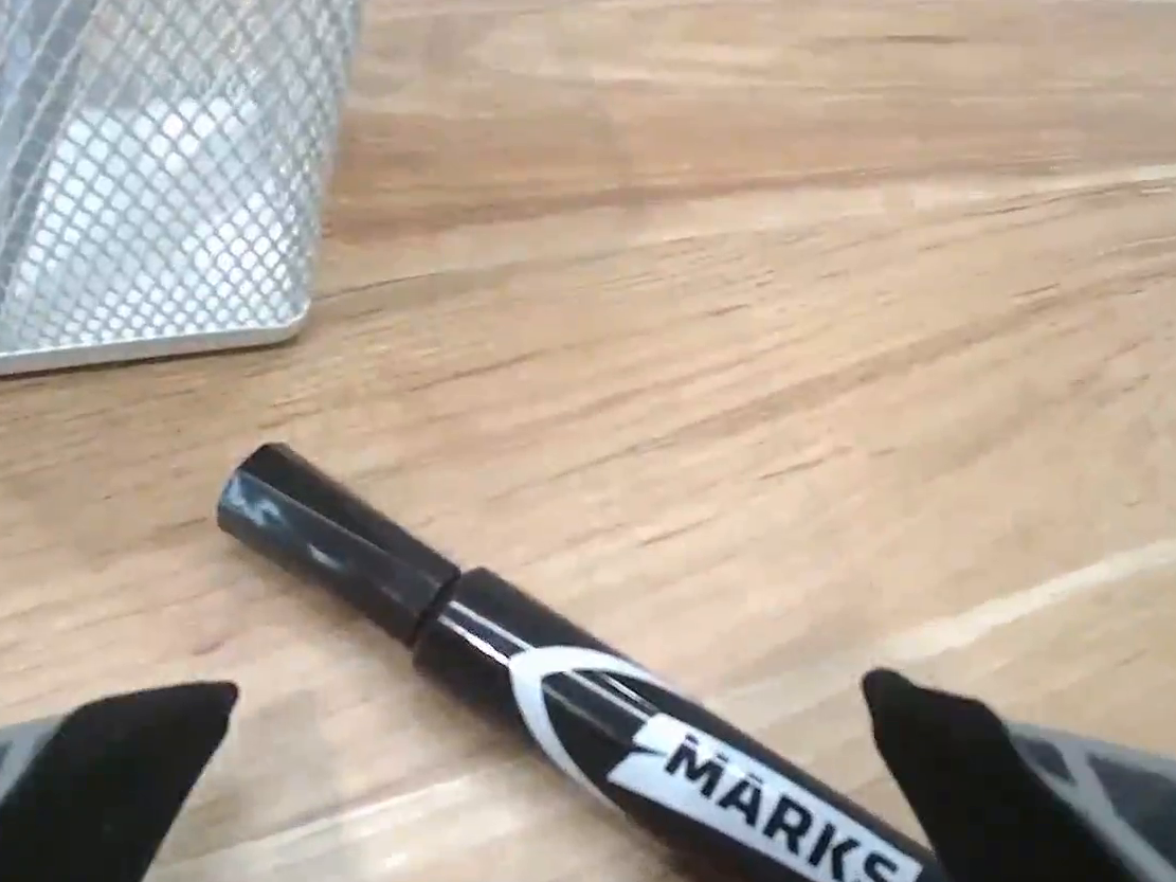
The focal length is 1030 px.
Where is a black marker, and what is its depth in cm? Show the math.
Location: (631, 739)
Opposite edges: (604, 798), (672, 692)
Size in the image = √((672 − 604)² + (798 − 692)²) = 126 px
Real size ≈ 1.6 cm
Depth = focal length × real size ÷ size in the image = 1030 × 1.6 ÷ 126 = 13.1 cm
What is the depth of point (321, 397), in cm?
17.2
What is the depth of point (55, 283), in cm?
14.6
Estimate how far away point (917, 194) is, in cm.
23.6
